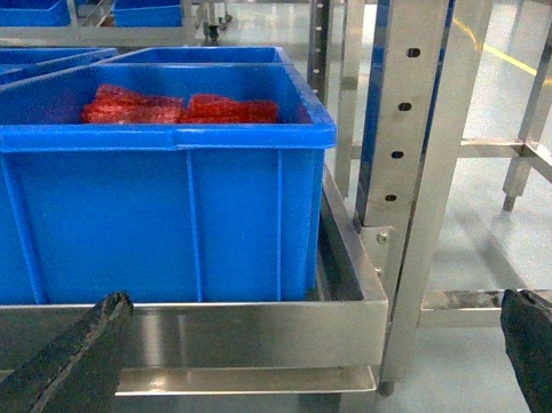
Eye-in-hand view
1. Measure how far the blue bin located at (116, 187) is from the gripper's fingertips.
275 mm.
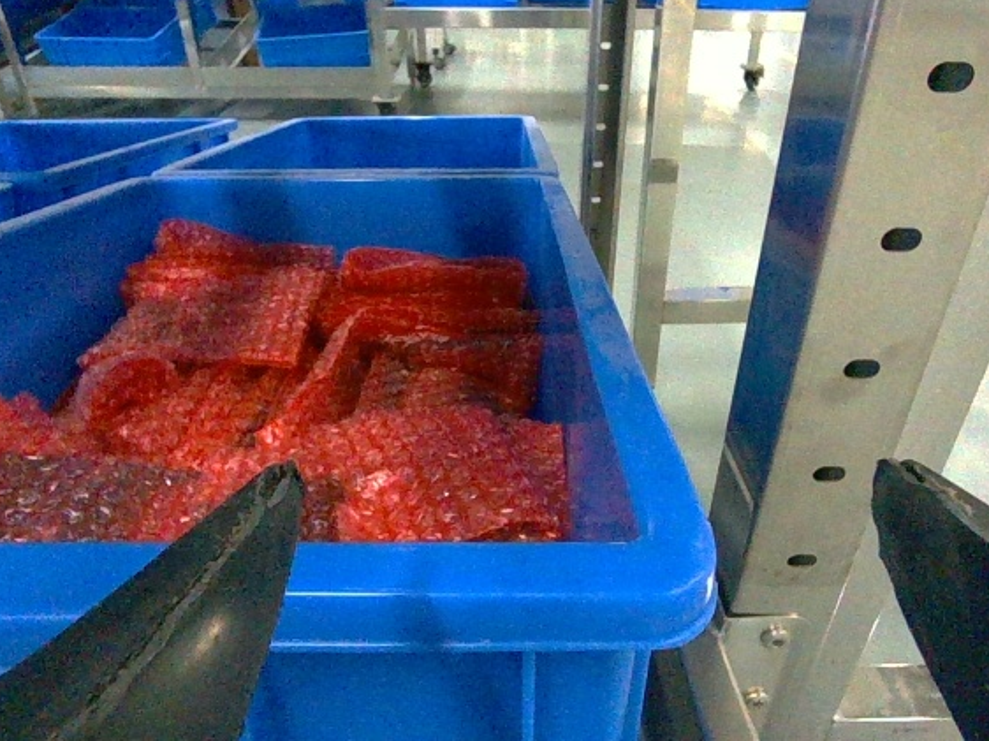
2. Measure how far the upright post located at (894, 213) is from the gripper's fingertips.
168 mm.
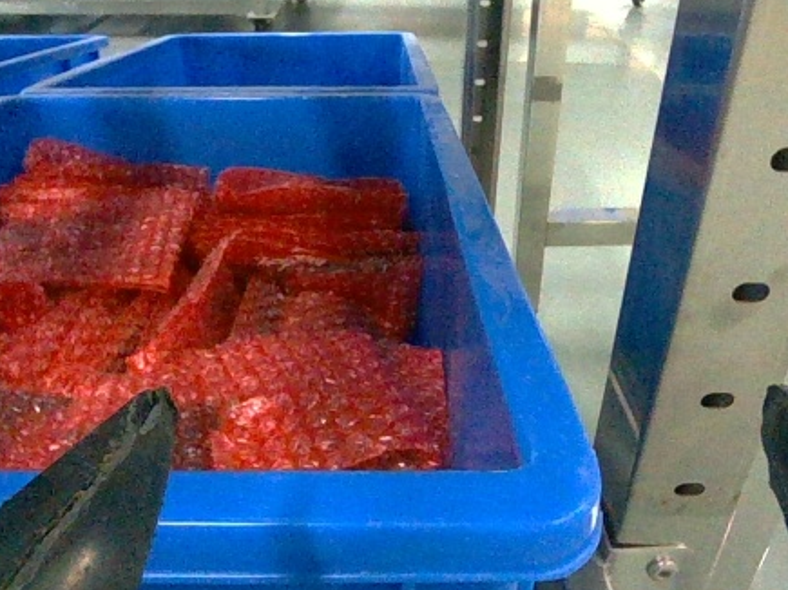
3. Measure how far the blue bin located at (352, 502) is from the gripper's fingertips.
58 mm.
